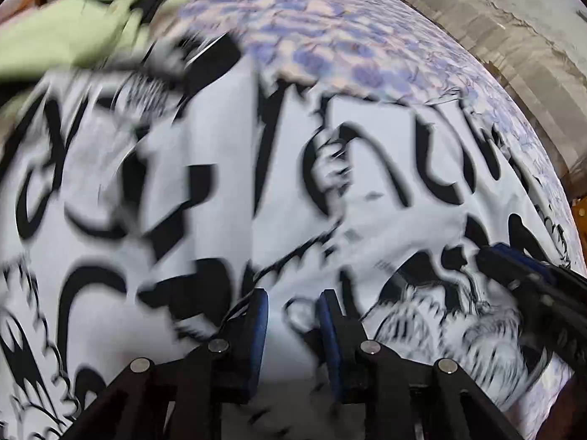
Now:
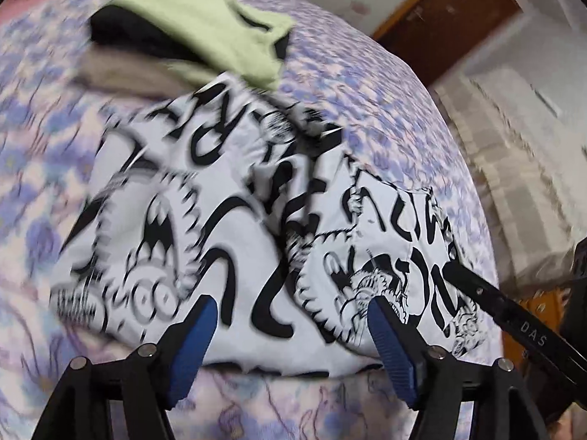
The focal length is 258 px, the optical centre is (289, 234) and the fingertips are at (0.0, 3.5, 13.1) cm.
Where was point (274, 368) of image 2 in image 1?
out of view
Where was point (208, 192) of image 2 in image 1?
[44, 279]
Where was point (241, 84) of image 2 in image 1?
[70, 74]
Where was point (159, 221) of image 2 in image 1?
[20, 346]
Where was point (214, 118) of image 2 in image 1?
[44, 148]
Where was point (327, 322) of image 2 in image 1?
out of view
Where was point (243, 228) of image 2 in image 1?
[103, 323]
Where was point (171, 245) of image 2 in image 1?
[38, 379]
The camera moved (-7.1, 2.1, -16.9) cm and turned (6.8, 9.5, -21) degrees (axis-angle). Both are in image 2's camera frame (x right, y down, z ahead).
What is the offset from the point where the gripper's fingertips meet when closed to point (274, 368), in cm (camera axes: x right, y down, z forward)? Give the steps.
In image 1: out of view, so can't triangulate
Depth ~ 21.5 cm
Right of the camera ~ -1.4 cm
Down from the camera ~ 12.3 cm
From the fingertips = (right, down, depth) - fingertips = (-1.4, 12.3, 21.5) - (0.0, 3.5, 13.1) = (-1.4, 8.8, 8.4) cm
Would closing now pinch that exact spot? no
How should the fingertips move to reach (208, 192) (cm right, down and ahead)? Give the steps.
In image 1: (44, 279)
Lens distortion: too large to triangulate
Depth ~ 23.9 cm
Right of the camera ~ -7.8 cm
Down from the camera ~ -4.1 cm
From the fingertips = (right, down, depth) - fingertips = (-7.8, -4.1, 23.9) - (0.0, 3.5, 13.1) = (-7.8, -7.6, 10.8) cm
Would closing now pinch that exact spot? no
